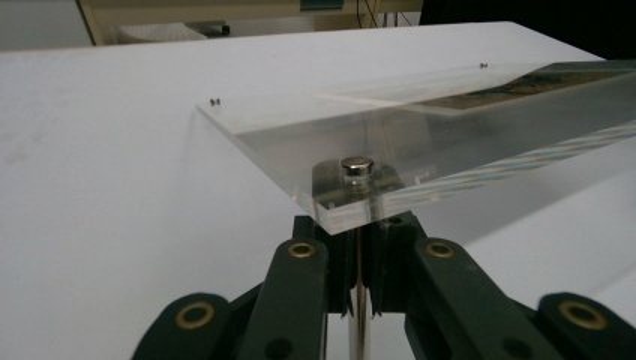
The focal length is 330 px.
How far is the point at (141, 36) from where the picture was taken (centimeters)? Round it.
Around 159 centimeters.
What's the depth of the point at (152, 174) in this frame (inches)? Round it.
About 8 inches.
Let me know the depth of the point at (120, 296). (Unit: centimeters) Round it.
Depth: 15 centimeters.
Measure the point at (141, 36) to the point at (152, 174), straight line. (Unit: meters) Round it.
Around 1.72 meters.
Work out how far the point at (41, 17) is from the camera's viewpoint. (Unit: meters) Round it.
The depth is 1.01 meters.
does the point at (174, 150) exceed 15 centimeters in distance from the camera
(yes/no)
Yes
